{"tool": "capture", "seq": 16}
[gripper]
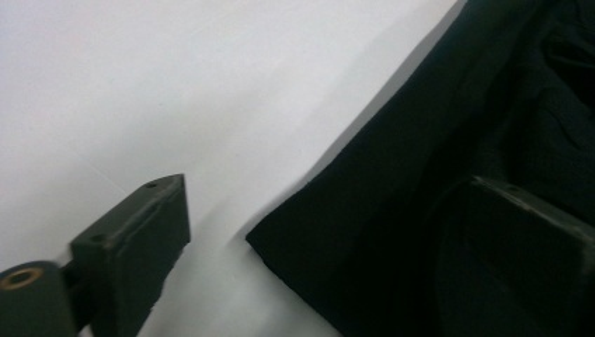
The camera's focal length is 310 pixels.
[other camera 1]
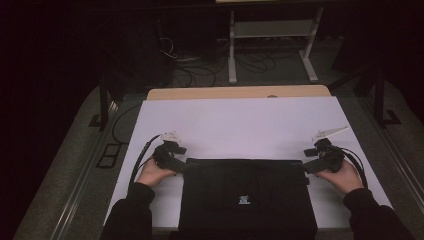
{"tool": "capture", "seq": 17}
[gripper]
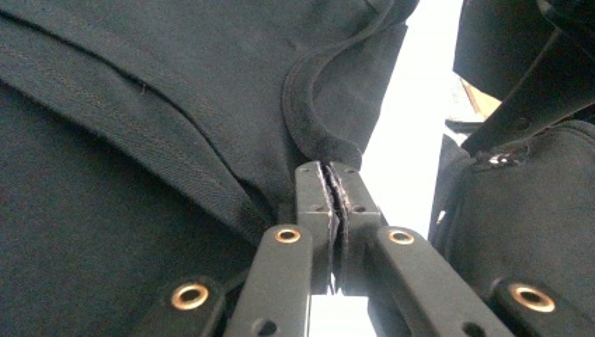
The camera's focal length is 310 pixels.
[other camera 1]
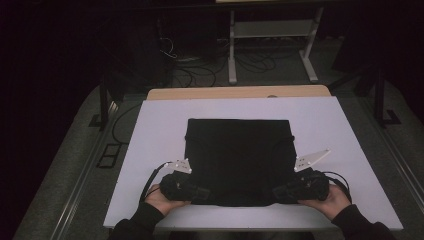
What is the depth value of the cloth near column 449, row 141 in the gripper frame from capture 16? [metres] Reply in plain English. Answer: The depth is 0.140 meters.
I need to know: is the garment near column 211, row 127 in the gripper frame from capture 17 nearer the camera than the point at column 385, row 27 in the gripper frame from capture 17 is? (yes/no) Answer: Yes
